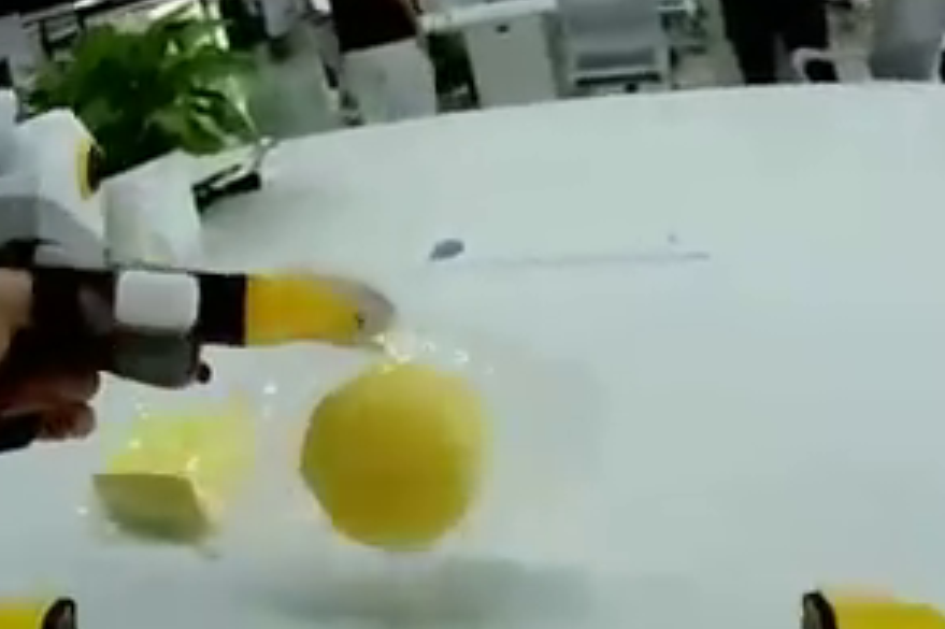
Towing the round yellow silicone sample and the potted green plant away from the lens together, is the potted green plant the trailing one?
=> no
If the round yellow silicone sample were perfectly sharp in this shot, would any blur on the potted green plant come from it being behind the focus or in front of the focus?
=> behind the focus
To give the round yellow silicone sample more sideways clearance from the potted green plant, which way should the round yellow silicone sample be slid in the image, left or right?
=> right
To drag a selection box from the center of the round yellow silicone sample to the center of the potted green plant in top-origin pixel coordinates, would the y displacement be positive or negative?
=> negative
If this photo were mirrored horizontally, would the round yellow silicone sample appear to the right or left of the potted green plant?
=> left
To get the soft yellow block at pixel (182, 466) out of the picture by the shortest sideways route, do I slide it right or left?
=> left
